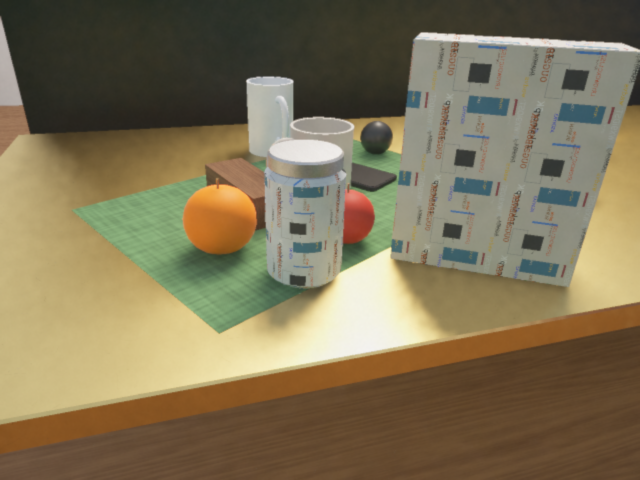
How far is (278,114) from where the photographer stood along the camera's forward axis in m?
0.76

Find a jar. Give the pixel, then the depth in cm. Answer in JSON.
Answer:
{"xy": [304, 212], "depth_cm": 40.9}

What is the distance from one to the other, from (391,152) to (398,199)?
0.37 meters

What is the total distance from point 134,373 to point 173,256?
16.8 centimetres

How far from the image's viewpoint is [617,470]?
101.0 centimetres

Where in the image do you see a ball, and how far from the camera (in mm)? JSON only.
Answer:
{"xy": [376, 137], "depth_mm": 776}

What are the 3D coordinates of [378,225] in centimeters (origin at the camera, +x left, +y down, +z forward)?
(-6.9, -1.7, 57.4)

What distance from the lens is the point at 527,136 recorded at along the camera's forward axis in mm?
416

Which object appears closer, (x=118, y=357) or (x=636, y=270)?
(x=118, y=357)

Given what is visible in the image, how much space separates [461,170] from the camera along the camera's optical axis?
44.4 cm

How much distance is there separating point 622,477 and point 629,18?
1.09 meters

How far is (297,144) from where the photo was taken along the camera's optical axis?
43.5cm

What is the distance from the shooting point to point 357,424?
1.10 m

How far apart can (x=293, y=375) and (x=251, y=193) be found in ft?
0.81

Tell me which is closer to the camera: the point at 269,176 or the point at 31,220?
the point at 269,176

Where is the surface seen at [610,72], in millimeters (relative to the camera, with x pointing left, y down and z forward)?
(-225, -130, 379)

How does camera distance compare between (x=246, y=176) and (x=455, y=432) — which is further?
(x=455, y=432)

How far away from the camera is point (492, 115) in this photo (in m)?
0.42

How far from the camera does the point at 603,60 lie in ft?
1.24
